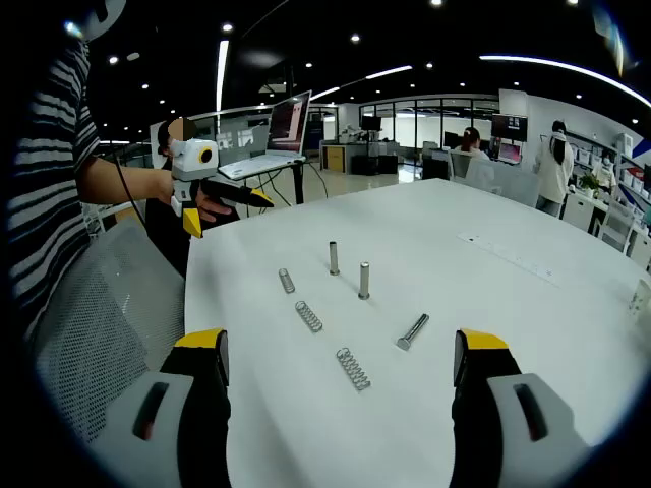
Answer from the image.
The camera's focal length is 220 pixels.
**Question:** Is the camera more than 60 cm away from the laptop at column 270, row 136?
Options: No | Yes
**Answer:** Yes

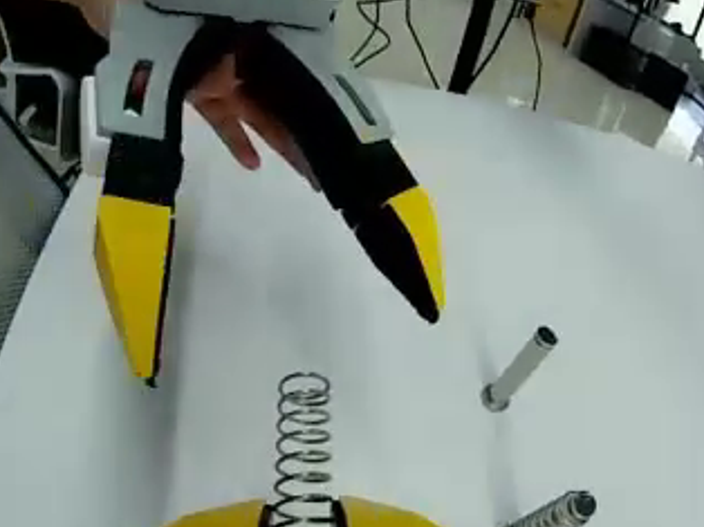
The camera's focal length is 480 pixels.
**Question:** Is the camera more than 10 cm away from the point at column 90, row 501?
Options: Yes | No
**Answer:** Yes

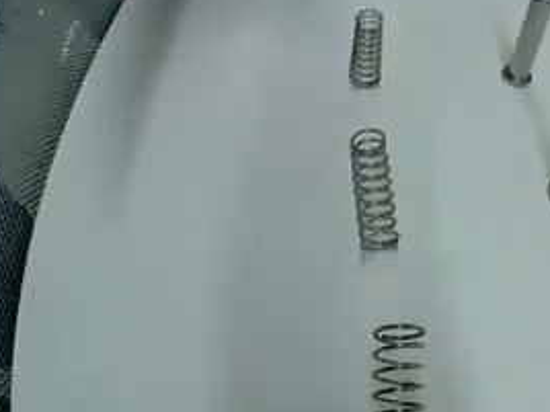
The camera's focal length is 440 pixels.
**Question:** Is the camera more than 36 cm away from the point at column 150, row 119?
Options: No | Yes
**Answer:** No

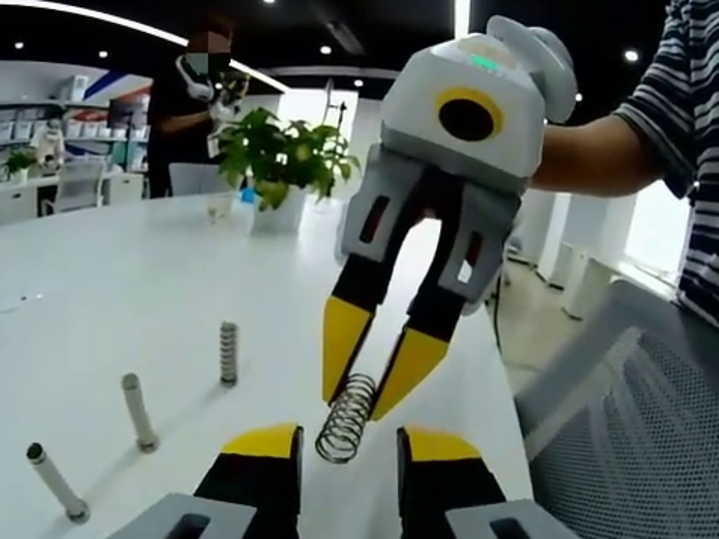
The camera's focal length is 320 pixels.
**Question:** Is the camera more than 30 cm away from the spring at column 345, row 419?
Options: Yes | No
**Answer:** No

